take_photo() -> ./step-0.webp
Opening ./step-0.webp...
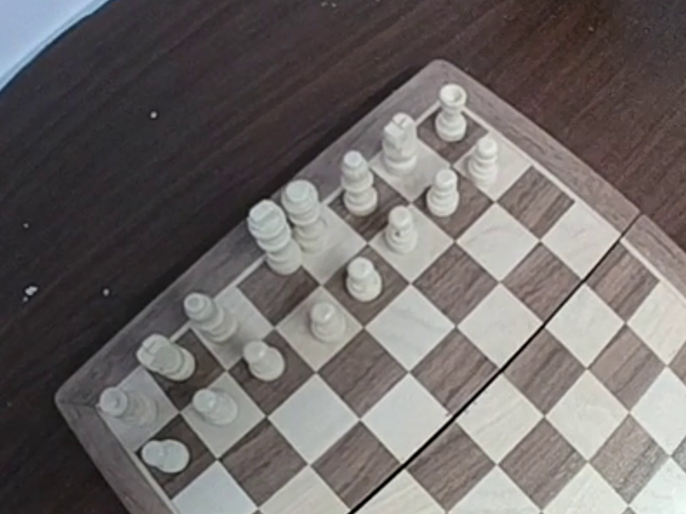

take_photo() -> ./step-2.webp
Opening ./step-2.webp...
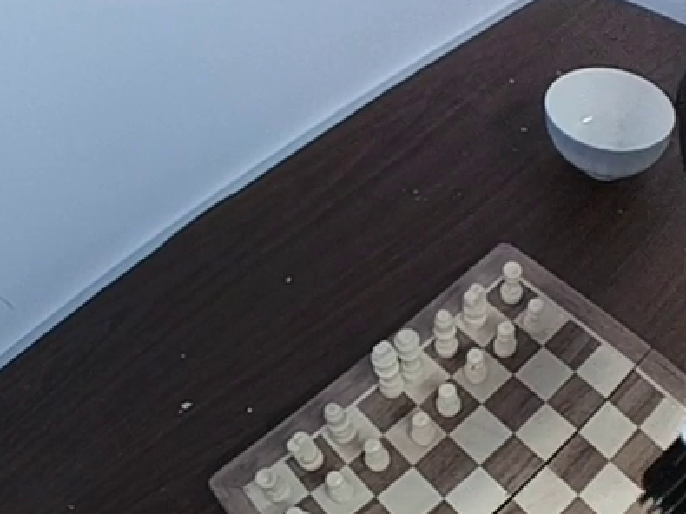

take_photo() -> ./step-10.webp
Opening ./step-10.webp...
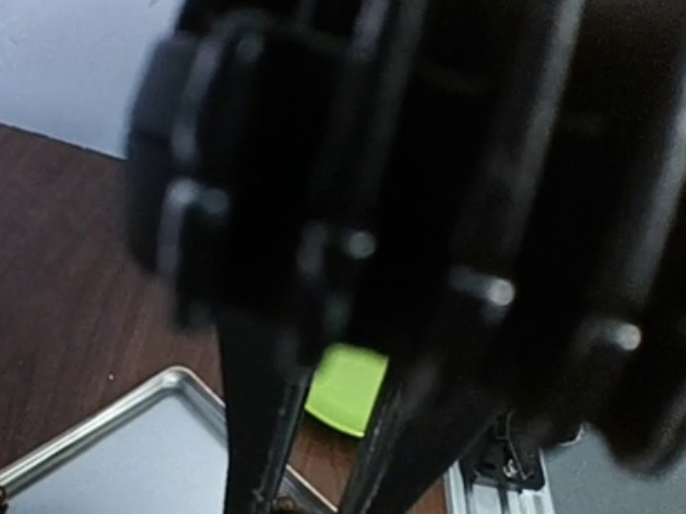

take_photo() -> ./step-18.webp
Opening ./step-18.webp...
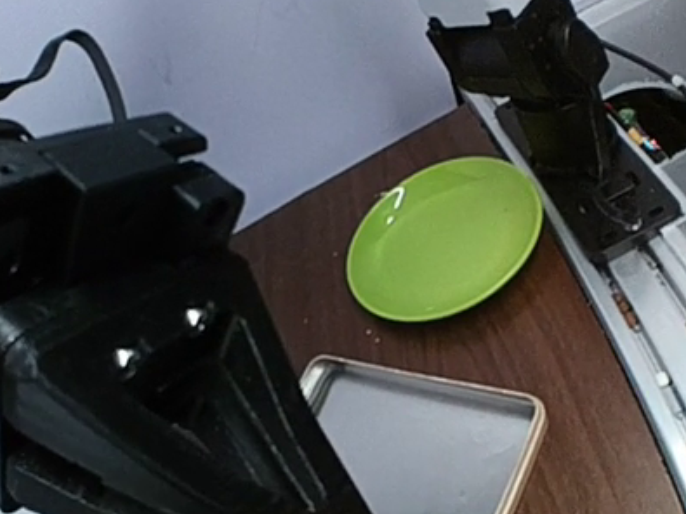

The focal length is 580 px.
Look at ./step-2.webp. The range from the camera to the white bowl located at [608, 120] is 0.511 m.
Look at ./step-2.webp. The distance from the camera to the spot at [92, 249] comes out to 0.552 m.
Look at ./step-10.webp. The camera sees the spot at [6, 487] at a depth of 0.238 m.
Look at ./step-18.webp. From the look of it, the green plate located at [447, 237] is 0.423 m from the camera.
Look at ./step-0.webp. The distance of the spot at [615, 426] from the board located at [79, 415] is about 0.261 m.
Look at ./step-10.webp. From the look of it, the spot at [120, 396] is 0.313 m from the camera.
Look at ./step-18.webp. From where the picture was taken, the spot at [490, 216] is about 0.412 m away.
